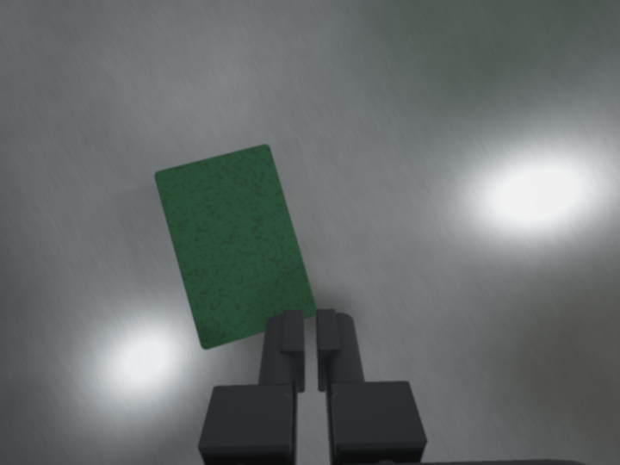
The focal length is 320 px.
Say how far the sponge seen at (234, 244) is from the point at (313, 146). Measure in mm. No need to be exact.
roughly 94 millimeters

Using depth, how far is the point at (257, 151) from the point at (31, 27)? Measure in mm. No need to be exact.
roughly 186 millimeters

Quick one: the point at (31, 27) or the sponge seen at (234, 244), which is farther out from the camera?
the point at (31, 27)

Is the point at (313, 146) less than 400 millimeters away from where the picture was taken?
yes

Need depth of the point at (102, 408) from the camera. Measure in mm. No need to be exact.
roughly 205 millimeters

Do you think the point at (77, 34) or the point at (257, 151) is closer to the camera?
the point at (257, 151)

